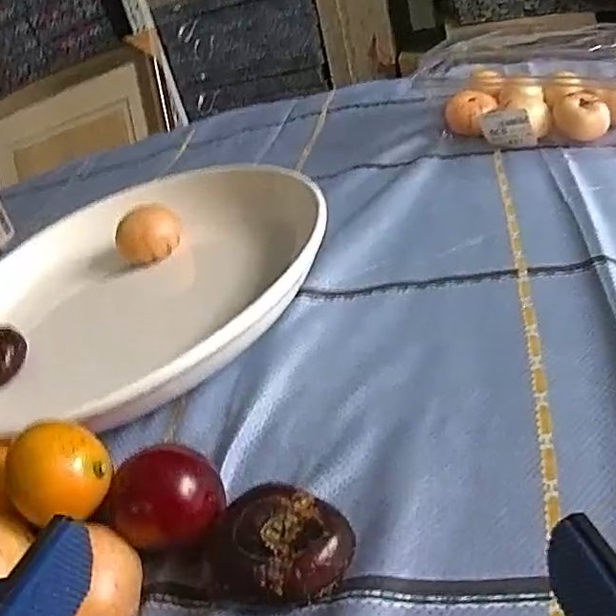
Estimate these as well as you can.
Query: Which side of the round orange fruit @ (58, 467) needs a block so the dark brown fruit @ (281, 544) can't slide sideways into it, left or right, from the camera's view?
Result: right
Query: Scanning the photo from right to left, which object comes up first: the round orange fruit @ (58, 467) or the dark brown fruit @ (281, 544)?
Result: the dark brown fruit
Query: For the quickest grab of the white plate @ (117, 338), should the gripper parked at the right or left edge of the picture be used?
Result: left
